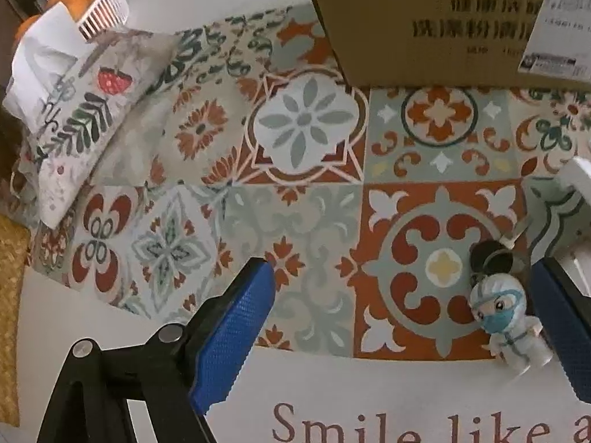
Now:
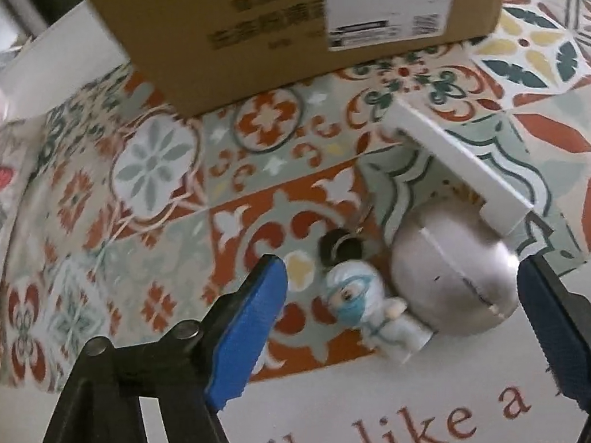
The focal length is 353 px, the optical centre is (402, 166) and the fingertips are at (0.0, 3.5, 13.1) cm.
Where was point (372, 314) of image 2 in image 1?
[514, 326]
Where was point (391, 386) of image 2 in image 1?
[496, 391]
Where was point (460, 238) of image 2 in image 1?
out of view
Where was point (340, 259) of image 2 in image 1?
[493, 269]
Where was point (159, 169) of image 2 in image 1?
[312, 128]
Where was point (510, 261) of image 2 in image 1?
out of view
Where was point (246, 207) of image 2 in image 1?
[405, 193]
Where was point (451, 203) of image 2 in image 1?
out of view
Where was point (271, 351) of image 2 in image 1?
[394, 336]
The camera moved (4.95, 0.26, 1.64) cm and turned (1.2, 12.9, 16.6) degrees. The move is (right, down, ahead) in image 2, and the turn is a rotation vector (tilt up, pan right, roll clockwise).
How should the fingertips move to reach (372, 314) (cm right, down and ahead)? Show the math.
In image 1: (514, 326)
Lens distortion: too large to triangulate
Depth ~ 13.5 cm
Right of the camera ~ -1.2 cm
Down from the camera ~ 6.0 cm
Offset = (right, down, depth) - fingertips = (-1.2, 6.0, 13.5) - (0.0, 3.5, 13.1) = (-1.2, 2.5, 0.4) cm
Between the fingers? no
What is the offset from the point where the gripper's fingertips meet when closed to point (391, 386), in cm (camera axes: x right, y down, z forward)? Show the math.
In image 1: (496, 391)
Lens distortion: too large to triangulate
Depth ~ 13.9 cm
Right of the camera ~ -0.5 cm
Down from the camera ~ 10.1 cm
Offset = (right, down, depth) - fingertips = (-0.5, 10.1, 13.9) - (0.0, 3.5, 13.1) = (-0.5, 6.6, 0.8) cm
Between the fingers? no
